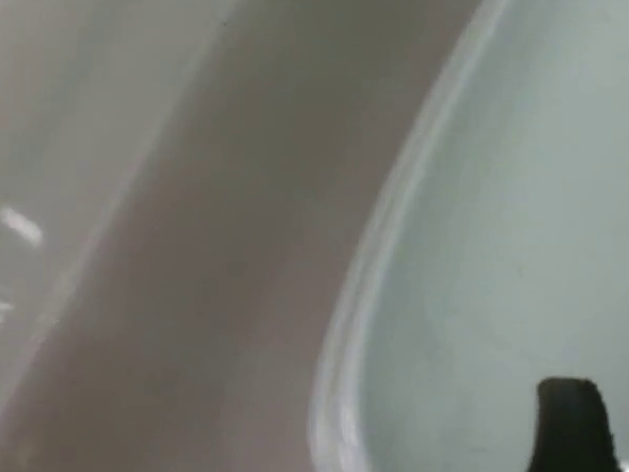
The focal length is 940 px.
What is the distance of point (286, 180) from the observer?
23.6 centimetres

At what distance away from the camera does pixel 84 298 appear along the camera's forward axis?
0.719 feet

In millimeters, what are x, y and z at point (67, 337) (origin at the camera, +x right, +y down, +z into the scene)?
(-53, 22, 217)

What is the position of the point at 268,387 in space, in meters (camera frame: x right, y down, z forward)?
(-0.011, 0.036, 0.226)

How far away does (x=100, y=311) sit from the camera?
0.220m

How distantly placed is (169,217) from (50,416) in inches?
1.97

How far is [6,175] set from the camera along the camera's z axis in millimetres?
220

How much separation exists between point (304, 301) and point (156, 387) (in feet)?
0.127

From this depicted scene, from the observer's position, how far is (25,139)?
22.3 cm

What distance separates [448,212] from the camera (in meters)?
0.210

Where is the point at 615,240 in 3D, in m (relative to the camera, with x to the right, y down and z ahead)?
(0.072, 0.001, 0.221)

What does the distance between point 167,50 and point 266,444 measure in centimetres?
9.6

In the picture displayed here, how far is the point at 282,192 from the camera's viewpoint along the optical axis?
0.770 feet

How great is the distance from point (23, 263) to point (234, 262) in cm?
4.5

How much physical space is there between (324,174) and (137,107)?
0.047 m

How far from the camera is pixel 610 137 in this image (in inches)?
8.73

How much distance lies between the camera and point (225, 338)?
0.226 m
